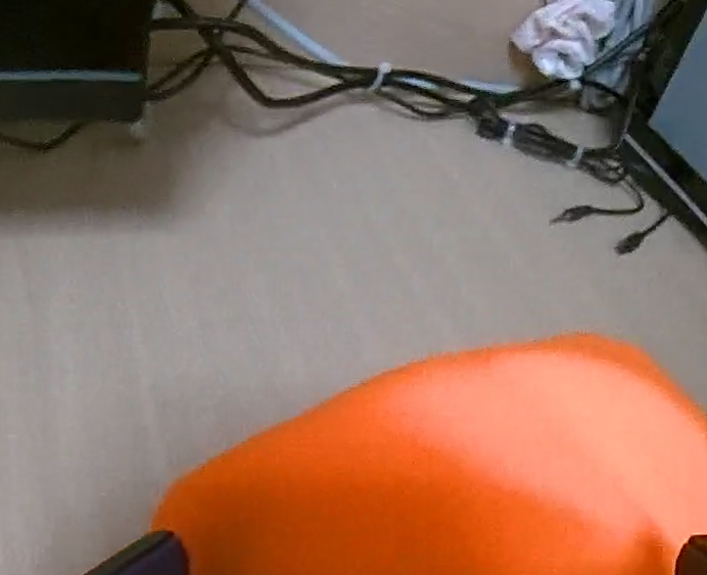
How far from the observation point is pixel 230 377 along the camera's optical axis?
288 mm

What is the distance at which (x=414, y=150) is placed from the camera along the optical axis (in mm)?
451

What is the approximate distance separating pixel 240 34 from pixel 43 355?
22.9 cm

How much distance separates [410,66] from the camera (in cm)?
51.4

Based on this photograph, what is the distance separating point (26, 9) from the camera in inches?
8.22

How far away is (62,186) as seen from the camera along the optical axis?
13.54 inches

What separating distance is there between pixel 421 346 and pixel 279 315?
0.061 m

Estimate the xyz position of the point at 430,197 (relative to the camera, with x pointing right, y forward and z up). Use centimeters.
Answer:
(4.1, 41.8, 4.9)

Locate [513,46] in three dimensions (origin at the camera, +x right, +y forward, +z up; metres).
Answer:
(0.110, 0.529, 0.173)

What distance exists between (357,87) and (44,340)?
25.5 cm

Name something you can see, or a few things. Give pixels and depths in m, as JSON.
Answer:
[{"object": "pale wood-grain desk", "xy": [19, 346], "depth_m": 0.272}]

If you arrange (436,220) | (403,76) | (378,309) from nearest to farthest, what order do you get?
(378,309) < (436,220) < (403,76)

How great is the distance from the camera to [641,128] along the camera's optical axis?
50.7 cm

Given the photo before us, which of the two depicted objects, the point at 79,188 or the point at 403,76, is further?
the point at 403,76

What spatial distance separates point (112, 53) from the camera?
8.96 inches

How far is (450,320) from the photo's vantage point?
344 mm

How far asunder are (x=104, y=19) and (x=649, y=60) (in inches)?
15.84

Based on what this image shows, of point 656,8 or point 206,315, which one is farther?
point 656,8
